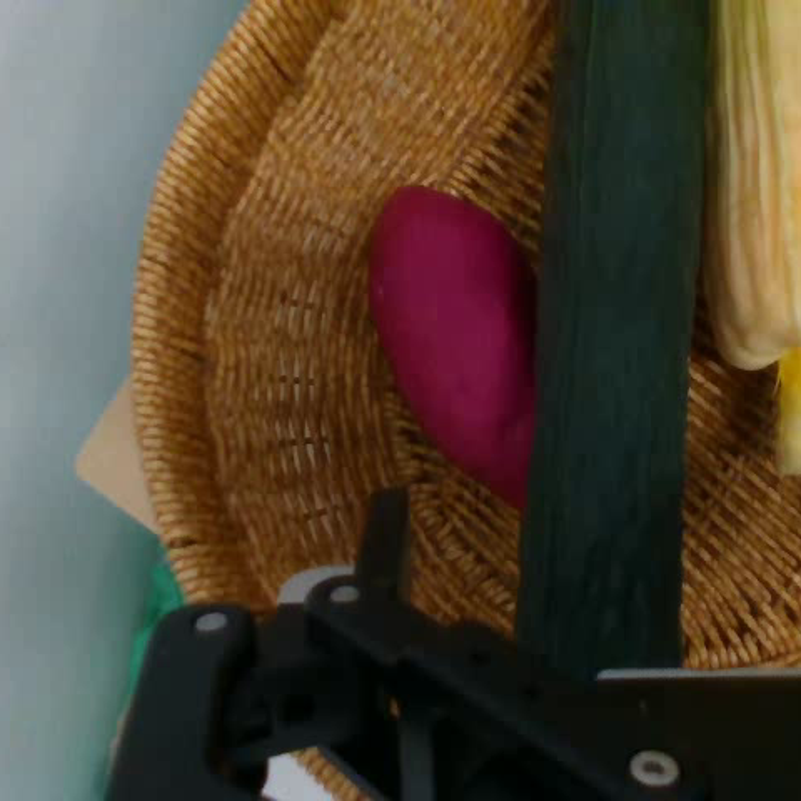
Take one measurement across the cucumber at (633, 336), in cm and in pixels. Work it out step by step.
Physical size ≈ 3.5 cm
Edges: (540, 332), (690, 339)
Apparent size = sqrt((690 - 540)^2 + (339 - 332)^2) = 150 px
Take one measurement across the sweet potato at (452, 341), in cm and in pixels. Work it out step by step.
Physical size ≈ 7.1 cm
Edges: (452, 196), (452, 459)
Apparent size = 459 - 196 = 263 px
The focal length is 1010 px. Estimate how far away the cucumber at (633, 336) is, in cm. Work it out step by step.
Depth = focal length * physical size / apparent size = 1010 * 3.5 / 150 = 23.6 cm
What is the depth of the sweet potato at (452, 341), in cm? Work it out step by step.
Depth = focal length * physical size / apparent size = 1010 * 7.1 / 263 = 27.3 cm
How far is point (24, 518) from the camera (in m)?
0.492
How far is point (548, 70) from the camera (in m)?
0.302
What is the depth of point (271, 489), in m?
0.282
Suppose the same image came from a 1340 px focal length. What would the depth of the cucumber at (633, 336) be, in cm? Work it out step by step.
Depth = focal length * physical size / apparent size = 1340 * 3.5 / 150 = 31.3 cm
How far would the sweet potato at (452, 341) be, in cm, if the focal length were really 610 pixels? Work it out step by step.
Depth = focal length * physical size / apparent size = 610 * 7.1 / 263 = 16.5 cm
